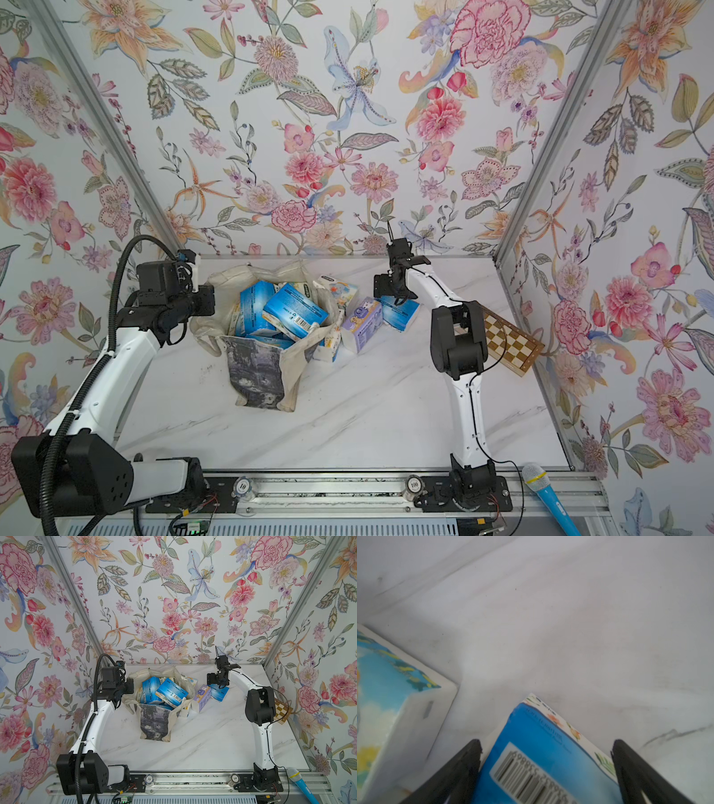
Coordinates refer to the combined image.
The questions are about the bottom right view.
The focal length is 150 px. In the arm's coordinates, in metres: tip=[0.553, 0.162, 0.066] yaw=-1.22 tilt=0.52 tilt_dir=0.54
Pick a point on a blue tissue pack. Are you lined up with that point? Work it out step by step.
Blue tissue pack: pixel (545, 767)
Going straight down, the gripper lands at: (546, 750)
Error right in the picture ≈ 0.002 m
Error up in the picture ≈ -0.001 m
Picture right, in the arm's axes = (cos(yaw), sin(yaw)) = (cos(-1.22), sin(-1.22)) = (0.344, -0.939)
Picture up, in the arm's axes = (-sin(yaw), cos(yaw)) = (0.939, 0.344)
Move = error right · picture right + error up · picture up = 0.002 · (0.344, -0.939) + (-0.001) · (0.939, 0.344) = (0.000, -0.002) m
Target = tip + move = (0.553, 0.162) + (0.000, -0.002) = (0.553, 0.160) m
Length of the move = √(0.000² + (-0.002)²) = 0.002 m
Lined up (within 0.02 m)? 0.002 < 0.02, so yes
